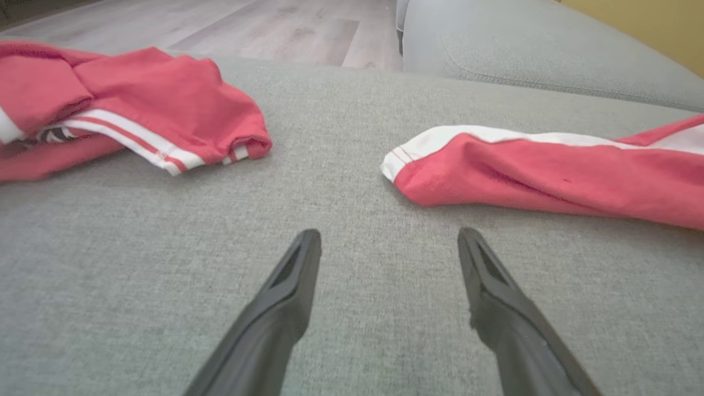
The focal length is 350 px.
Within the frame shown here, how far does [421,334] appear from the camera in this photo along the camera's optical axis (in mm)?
131

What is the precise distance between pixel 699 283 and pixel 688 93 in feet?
1.927

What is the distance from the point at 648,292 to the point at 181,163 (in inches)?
9.30

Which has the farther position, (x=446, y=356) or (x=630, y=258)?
(x=630, y=258)

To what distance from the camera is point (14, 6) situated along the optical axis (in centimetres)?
190.4

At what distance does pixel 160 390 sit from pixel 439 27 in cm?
79.8

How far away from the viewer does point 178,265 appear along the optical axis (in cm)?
15.4

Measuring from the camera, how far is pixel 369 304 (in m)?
0.140

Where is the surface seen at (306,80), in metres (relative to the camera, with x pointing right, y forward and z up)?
(-0.041, 0.327, 0.108)

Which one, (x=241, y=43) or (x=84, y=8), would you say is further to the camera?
(x=84, y=8)

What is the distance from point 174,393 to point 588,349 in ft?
0.503

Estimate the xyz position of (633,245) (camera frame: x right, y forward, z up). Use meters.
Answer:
(0.147, 0.164, -0.025)

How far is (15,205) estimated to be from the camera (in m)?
0.180

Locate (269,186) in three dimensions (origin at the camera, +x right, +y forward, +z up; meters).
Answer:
(-0.044, 0.193, 0.006)

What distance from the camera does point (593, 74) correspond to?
0.532 metres

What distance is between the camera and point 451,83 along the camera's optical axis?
346mm

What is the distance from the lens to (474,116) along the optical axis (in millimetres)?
272

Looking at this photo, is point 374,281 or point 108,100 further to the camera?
point 108,100

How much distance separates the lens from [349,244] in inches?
6.41

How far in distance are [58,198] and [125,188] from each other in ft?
0.101

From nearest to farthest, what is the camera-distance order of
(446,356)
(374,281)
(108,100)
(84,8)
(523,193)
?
(446,356) < (374,281) < (523,193) < (108,100) < (84,8)

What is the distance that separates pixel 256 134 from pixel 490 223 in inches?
5.41

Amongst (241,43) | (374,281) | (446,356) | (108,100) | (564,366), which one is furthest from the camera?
(241,43)
